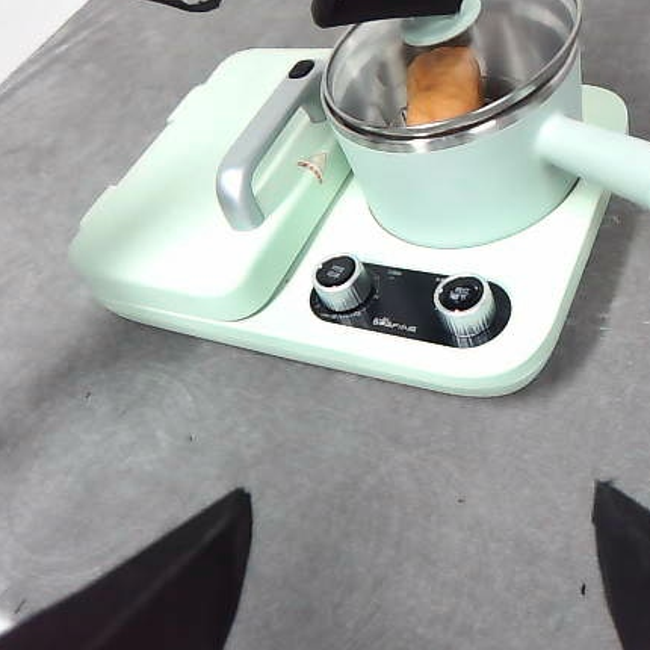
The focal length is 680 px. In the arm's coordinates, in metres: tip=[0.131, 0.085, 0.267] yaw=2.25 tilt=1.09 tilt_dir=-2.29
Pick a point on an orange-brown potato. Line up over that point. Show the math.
Orange-brown potato: at (443, 83)
Spot straight below the gripper: below the image
Error right in the image ≈ -0.017 m
Error up in the image ≈ 0.318 m
Image right, in the arm's axes = (cos(yaw), sin(yaw)) = (cos(2.25), sin(2.25)) = (-0.628, 0.778)
Image up, in the arm's axes = (-sin(yaw), cos(yaw)) = (-0.778, -0.628)
Move = error right × image right + error up × image up = -0.017 × (-0.628, 0.778) + 0.318 × (-0.778, -0.628) = (-0.237, -0.213) m
New position = tip + move = (0.131, 0.085) + (-0.237, -0.213) = (-0.106, -0.128) m
Distance to move = √((-0.237)² + (-0.213)²) = 0.319 m
Lined up already (within 0.02 m)? 0.319 ≥ 0.02, so no
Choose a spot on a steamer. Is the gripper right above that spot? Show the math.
Steamer: at (475, 167)
Spot straight below the gripper: below the image
Error right in the image ≈ -0.006 m
Error up in the image ≈ 0.265 m
Image right, in the arm's axes = (cos(yaw), sin(yaw)) = (cos(2.25), sin(2.25)) = (-0.628, 0.778)
Image up, in the arm's axes = (-sin(yaw), cos(yaw)) = (-0.778, -0.628)
Move = error right × image right + error up × image up = -0.006 × (-0.628, 0.778) + 0.265 × (-0.778, -0.628) = (-0.202, -0.171) m
New position = tip + move = (0.131, 0.085) + (-0.202, -0.171) = (-0.071, -0.086) m
Distance to move = √((-0.202)² + (-0.171)²) = 0.265 m
Lined up (within 0.02 m)? 0.265 ≥ 0.02, so no
